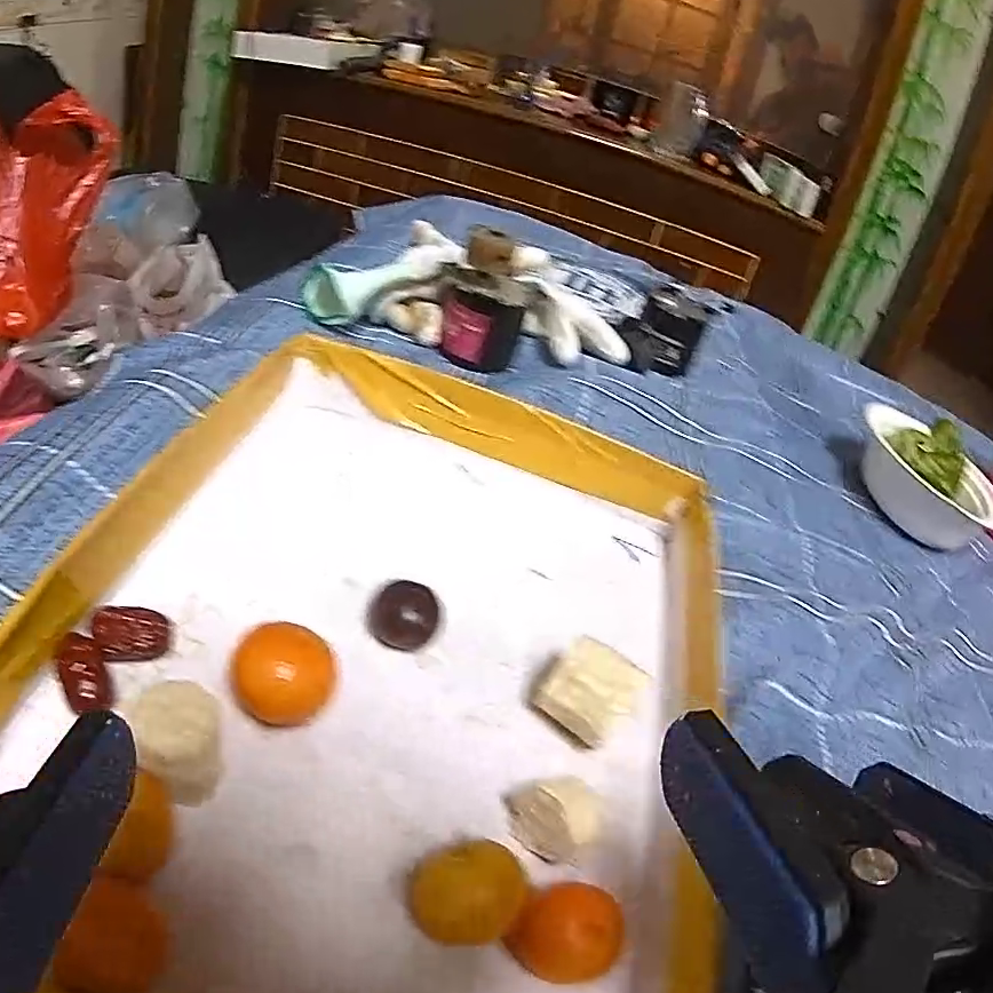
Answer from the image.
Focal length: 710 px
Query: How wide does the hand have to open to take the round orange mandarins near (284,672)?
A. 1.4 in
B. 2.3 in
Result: A
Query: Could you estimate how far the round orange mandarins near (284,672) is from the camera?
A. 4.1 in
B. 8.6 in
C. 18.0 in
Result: B
